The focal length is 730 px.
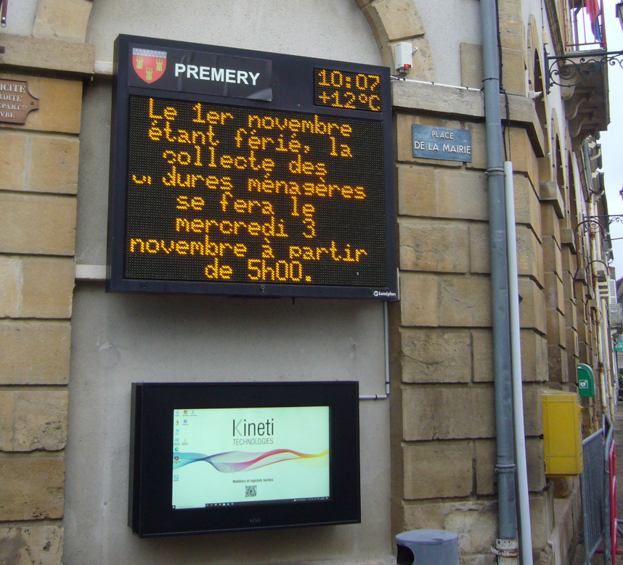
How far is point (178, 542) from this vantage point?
186 inches

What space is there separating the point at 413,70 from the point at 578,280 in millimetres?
8378

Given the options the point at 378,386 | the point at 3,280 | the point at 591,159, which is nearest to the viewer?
the point at 3,280

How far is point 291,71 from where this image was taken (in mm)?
4941

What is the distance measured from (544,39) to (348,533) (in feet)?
22.9

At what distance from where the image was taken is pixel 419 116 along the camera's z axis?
5.64m

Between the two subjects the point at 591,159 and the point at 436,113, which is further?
the point at 591,159

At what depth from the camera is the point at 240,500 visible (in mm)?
4699

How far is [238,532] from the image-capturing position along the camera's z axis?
474 centimetres

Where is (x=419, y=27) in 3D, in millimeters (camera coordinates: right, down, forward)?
(857, -2025, 5780)

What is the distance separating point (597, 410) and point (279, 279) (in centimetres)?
1230

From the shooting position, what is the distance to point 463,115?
227 inches

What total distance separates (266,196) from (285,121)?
55cm

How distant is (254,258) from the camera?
180 inches

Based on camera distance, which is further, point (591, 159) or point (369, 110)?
point (591, 159)

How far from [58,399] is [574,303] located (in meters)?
9.40

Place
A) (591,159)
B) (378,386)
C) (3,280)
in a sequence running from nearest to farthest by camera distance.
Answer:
(3,280)
(378,386)
(591,159)

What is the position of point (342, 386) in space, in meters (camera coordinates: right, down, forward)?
(0.21, 0.73, 5.07)

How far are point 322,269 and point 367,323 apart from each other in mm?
872

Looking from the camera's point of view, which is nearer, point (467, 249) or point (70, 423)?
point (70, 423)

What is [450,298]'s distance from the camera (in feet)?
18.1

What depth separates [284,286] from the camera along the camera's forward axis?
15.2 ft

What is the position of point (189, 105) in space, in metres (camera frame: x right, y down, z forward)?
(-0.77, -1.12, 4.59)
